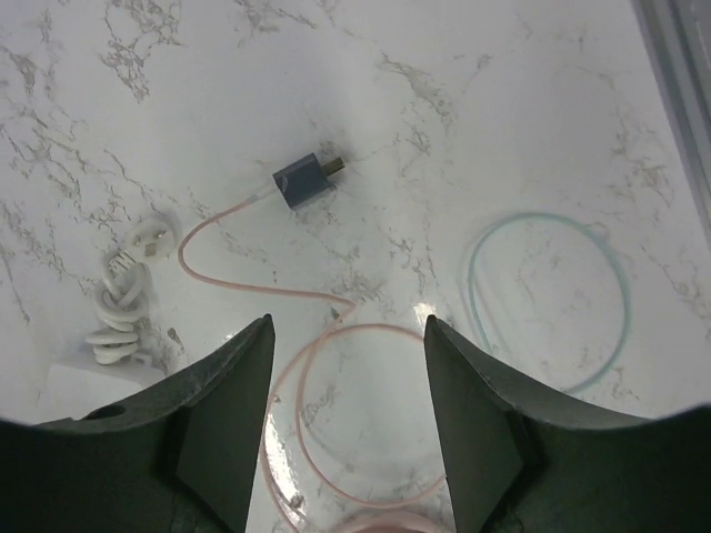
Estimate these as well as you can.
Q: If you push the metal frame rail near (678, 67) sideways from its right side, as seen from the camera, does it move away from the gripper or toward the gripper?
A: toward the gripper
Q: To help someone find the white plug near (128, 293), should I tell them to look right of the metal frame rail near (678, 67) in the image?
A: no
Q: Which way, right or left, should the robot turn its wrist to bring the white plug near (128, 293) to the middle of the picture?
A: left
